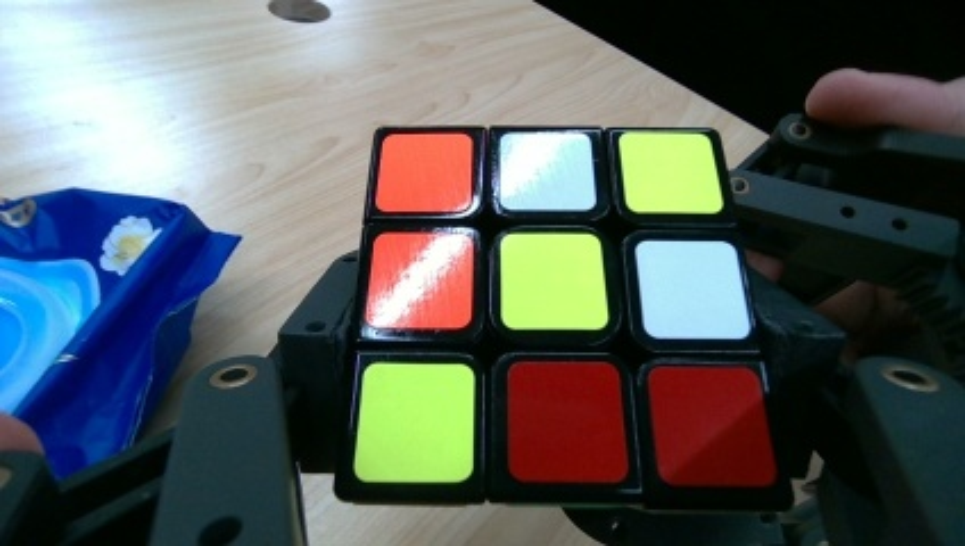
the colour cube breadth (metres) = 0.062
